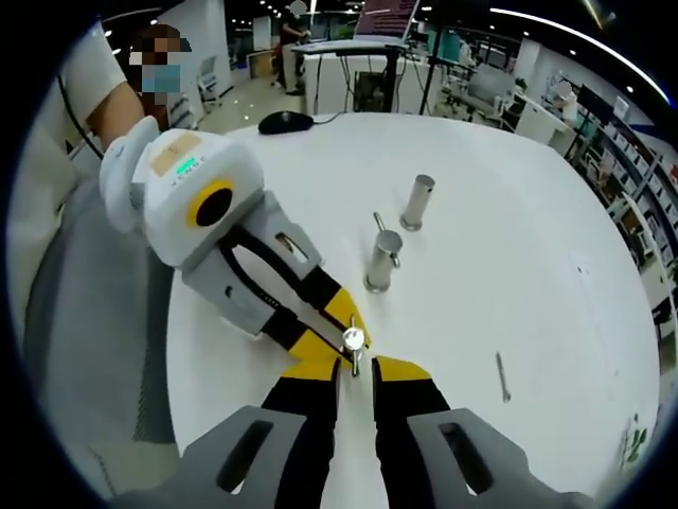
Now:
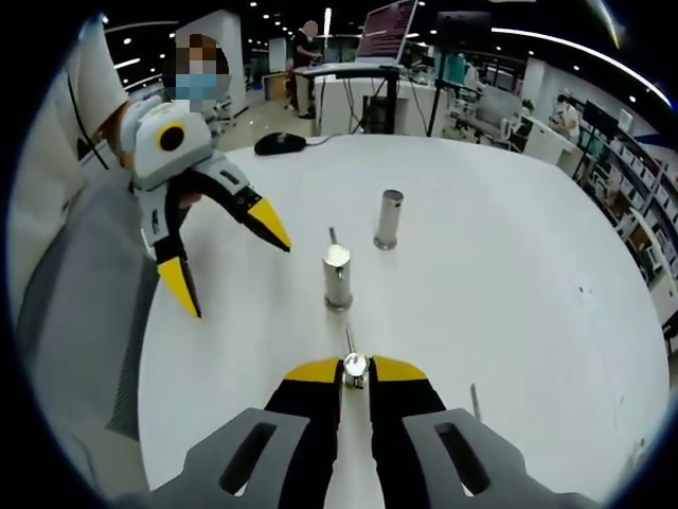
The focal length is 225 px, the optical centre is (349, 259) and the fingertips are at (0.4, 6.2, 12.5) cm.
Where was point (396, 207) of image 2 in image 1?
[428, 192]
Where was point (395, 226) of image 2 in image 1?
[423, 209]
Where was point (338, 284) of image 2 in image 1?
[386, 268]
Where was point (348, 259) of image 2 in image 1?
[400, 246]
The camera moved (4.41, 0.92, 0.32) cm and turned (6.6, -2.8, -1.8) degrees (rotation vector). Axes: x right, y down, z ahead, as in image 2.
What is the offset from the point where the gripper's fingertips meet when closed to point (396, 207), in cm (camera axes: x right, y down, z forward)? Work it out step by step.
Match in image 1: (428, 192)
Lens distortion: too large to triangulate
Depth ≈ 20.3 cm
Right of the camera ≈ 4.4 cm
Down from the camera ≈ -4.8 cm
Offset = (right, down, depth) − fingertips = (4.4, -4.8, 20.3) − (0.4, 6.2, 12.5) = (4.0, -11.0, 7.8) cm
Between the fingers? no
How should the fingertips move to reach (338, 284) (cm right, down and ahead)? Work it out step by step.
Match in image 1: (386, 268)
Lens distortion: small
Corrected for the turn = (386, 268) rotated by (-6.6, 2.8, 1.8) degrees = (397, 296)
Disparity in x = 397 − 338 = 59 px
Pixels from centre = 397 − 349 = 48 px
Depth = (focal length × move right − pixels from centre × move ahead) ÷ disparity = (225 × 4.41 − 48 × 0.32) ÷ 59 = (992.25 − 15.36) ÷ 59 = 976.89 ÷ 59 = 16.6 cm
Right of the camera = (x − centre x) × depth ÷ focal length = (338 − 349) × 16.6 ÷ 225 = -0.8 cm
Down from the camera = (y − centre y) × depth ÷ focal length = (284 − 259) × 16.6 ÷ 225 = 1.8 cm
Offset = (right, down, depth) − fingertips = (-0.8, 1.8, 16.6) − (0.4, 6.2, 12.5) = (-1.2, -4.4, 4.1) cm
Between the fingers? no
